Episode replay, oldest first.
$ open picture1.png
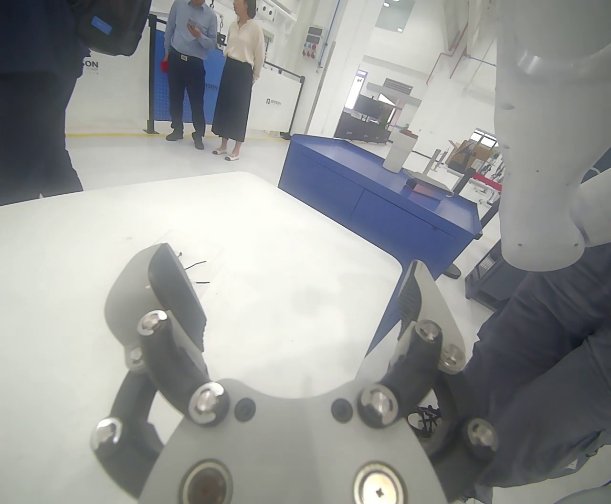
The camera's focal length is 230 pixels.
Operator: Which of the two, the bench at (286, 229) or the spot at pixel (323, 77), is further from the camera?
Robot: the spot at pixel (323, 77)
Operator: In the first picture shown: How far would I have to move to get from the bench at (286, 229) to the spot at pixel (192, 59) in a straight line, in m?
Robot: roughly 2.78 metres
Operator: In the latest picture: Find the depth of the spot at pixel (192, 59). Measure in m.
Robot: roughly 2.25 metres
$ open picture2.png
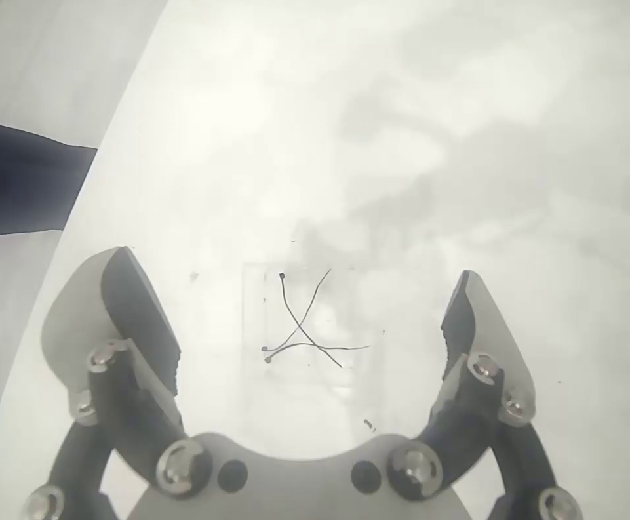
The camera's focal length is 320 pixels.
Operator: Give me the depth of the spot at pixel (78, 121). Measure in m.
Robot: roughly 1.27 metres
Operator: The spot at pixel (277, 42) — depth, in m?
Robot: roughly 0.31 metres
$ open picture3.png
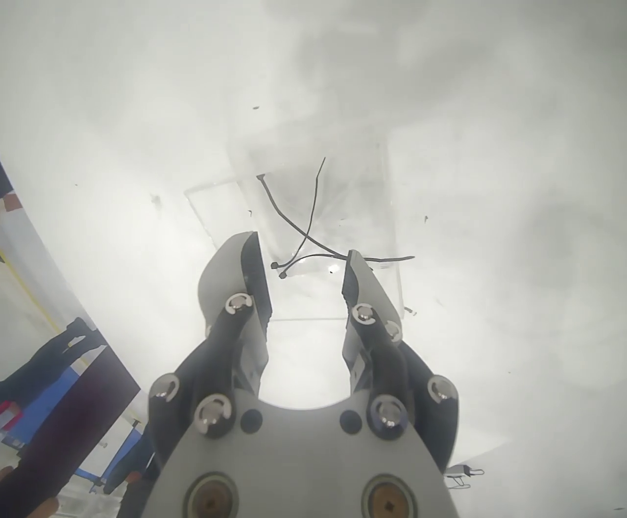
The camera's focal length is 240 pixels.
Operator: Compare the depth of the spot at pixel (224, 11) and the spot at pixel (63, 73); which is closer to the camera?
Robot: the spot at pixel (224, 11)
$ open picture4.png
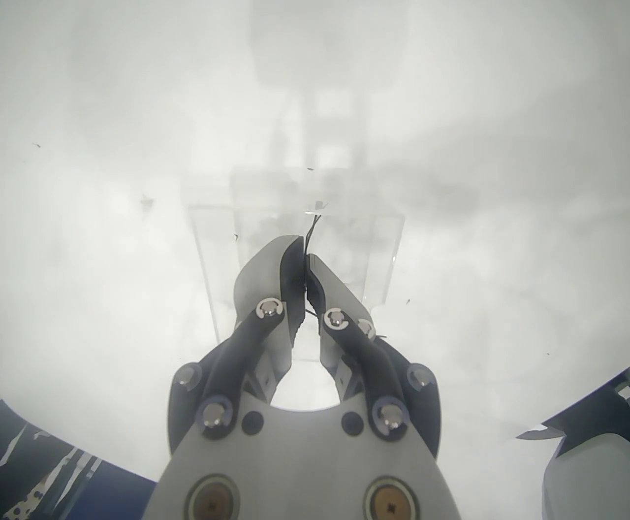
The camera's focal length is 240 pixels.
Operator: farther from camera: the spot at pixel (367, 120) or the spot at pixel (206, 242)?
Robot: the spot at pixel (206, 242)
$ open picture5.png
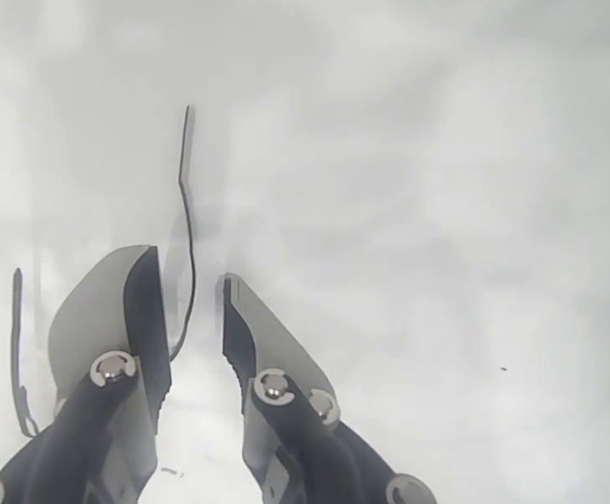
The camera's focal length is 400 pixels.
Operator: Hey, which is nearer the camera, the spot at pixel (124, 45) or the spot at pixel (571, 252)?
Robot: the spot at pixel (124, 45)
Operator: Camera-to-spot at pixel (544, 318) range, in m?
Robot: roughly 0.15 metres
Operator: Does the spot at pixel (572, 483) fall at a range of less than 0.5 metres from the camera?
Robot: yes
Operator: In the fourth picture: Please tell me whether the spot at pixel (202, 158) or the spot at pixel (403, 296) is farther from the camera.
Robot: the spot at pixel (403, 296)
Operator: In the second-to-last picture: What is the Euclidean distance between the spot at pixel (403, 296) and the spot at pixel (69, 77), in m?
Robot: roughly 0.24 metres
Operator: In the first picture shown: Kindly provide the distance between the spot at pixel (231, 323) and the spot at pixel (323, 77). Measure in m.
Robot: roughly 4.88 metres
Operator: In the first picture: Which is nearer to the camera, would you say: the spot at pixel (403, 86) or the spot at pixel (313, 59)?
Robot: the spot at pixel (313, 59)
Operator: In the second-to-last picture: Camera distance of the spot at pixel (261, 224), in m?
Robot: roughly 0.15 metres
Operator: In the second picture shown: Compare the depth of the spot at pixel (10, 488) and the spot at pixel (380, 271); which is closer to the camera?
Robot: the spot at pixel (380, 271)
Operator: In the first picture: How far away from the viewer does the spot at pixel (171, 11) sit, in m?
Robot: roughly 2.01 metres
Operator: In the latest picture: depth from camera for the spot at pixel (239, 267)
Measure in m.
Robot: roughly 0.12 metres
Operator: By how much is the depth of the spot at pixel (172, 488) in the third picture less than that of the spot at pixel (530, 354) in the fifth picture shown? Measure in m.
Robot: 0.11 metres
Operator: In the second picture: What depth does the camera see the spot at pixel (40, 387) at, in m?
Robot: roughly 0.33 metres
